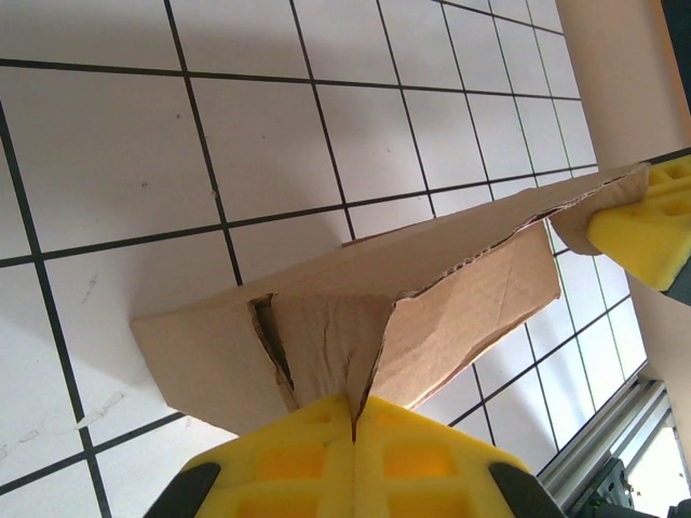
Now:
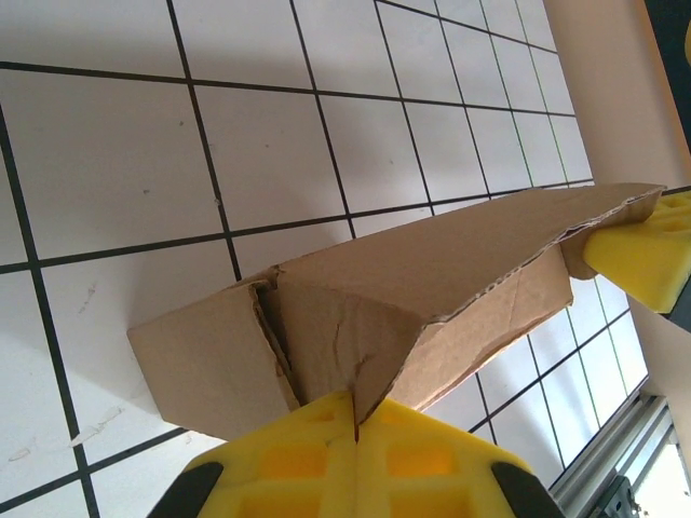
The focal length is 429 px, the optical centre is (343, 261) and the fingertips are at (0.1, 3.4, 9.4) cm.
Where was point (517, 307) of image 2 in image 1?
[506, 304]
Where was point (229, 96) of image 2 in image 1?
[225, 88]
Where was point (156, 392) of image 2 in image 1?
[158, 379]
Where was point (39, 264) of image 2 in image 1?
[42, 257]
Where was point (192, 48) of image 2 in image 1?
[186, 28]
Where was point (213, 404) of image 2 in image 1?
[214, 398]
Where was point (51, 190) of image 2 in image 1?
[52, 184]
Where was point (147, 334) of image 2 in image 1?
[150, 327]
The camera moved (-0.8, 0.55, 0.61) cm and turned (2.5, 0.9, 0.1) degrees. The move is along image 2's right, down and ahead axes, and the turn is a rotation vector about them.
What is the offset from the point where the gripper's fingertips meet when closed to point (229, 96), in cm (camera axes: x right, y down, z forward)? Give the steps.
Same point in image 1: (225, 88)
Lens distortion: small, but the parallax is too slight for a reliable depth
Depth: about 28.2 cm
Right of the camera = (x - centre x) * depth / focal length = (229 - 343) * 28.2 / 429 = -7.5 cm
Down from the camera = (y - centre y) * depth / focal length = (96 - 261) * 28.2 / 429 = -10.8 cm
From the fingertips = (right, down, depth) - fingertips = (-7.5, -10.8, 28.2) - (0.1, 3.4, 9.4) = (-7.6, -14.2, 18.8) cm
Would closing now pinch that exact spot? no
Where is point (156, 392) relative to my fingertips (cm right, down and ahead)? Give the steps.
Same point in image 1: (158, 379)
Lens distortion: small
Without the rotation = (158, 379) rotated by (-2.5, -0.9, -0.1) degrees = (148, 401)
Shift in y = 401 - 392 = 9 px, too small to triangulate
Depth: about 21.4 cm
Right of the camera: about -9.5 cm
Down from the camera: about 6.6 cm
From the fingertips = (right, down, depth) - fingertips = (-9.5, 6.6, 21.4) - (0.1, 3.4, 9.4) = (-9.6, 3.2, 12.0) cm
Would closing now pinch that exact spot? no
